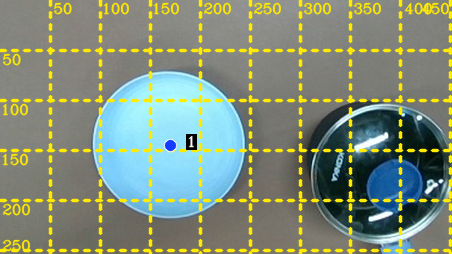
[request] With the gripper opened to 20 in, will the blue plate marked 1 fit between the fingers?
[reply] yep
